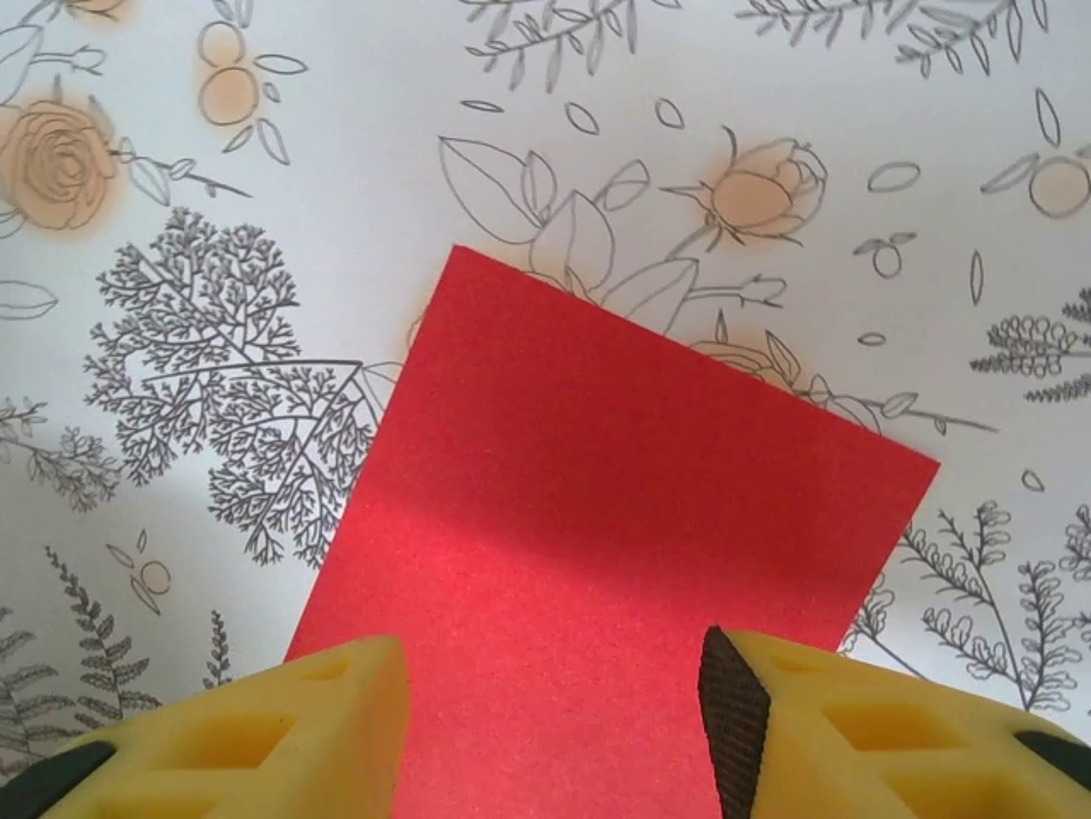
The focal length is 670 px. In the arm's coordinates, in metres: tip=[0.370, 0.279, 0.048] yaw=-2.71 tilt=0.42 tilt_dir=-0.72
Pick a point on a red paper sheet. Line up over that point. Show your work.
Red paper sheet: pixel (585, 493)
Spot straight below the gripper: (588, 587)
Gap right in the image ≈ 0.000 m
Gap up in the image ≈ 0.019 m
Image right, in the arm's axes = (cos(yaw), sin(yaw)) = (cos(-2.71), sin(-2.71)) = (-0.908, -0.418)
Image up, in the arm's axes = (-sin(yaw), cos(yaw)) = (0.418, -0.908)
Move = gap right × image right + gap up × image up = 0.000 × (-0.908, -0.418) + 0.019 × (0.418, -0.908) = (0.008, -0.017) m
Goal = tip + move = (0.370, 0.279) + (0.008, -0.017) = (0.378, 0.262) m
Distance to move = √(0.008² + (-0.017)²) = 0.019 m
Lined up already (within 0.02 m)? 0.019 < 0.02, so yes
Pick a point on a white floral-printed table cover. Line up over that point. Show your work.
White floral-printed table cover: pixel (831, 195)
Spot straight below the gripper: (588, 587)
Gap right in the image ≈ 0.043 m
Gap up in the image ≈ 0.070 m
Image right, in the arm's axes = (cos(yaw), sin(yaw)) = (cos(-2.71), sin(-2.71)) = (-0.908, -0.418)
Image up, in the arm's axes = (-sin(yaw), cos(yaw)) = (0.418, -0.908)
Move = gap right × image right + gap up × image up = 0.043 × (-0.908, -0.418) + 0.070 × (0.418, -0.908) = (-0.010, -0.082) m
Goal = tip + move = (0.370, 0.279) + (-0.010, -0.082) = (0.360, 0.197) m
Distance to move = √((-0.010)² + (-0.082)²) = 0.083 m
Lined up already (within 0.02 m)? 0.083 ≥ 0.02, so no
